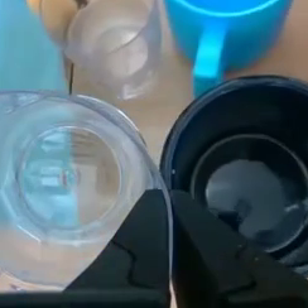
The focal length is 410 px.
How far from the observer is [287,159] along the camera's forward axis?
10.33 inches

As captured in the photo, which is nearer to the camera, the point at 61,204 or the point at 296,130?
the point at 61,204

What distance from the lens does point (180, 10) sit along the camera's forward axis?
23.2 centimetres

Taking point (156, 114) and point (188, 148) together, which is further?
point (156, 114)

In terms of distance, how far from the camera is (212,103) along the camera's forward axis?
220 mm

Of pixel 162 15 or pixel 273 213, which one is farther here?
pixel 162 15

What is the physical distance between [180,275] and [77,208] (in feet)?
0.21

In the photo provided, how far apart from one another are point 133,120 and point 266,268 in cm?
25.5

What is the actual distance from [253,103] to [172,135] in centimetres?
5.4

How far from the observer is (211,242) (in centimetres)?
7.6

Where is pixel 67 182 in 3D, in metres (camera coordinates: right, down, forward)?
(-0.031, 0.010, 0.144)

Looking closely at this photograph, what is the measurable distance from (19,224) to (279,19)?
194mm

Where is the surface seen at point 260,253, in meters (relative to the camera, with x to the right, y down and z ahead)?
(0.018, 0.017, 0.072)

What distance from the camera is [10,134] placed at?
137 millimetres

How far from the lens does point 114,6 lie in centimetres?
30.3

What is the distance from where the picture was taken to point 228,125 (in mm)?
251

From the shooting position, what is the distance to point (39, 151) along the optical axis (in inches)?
5.60
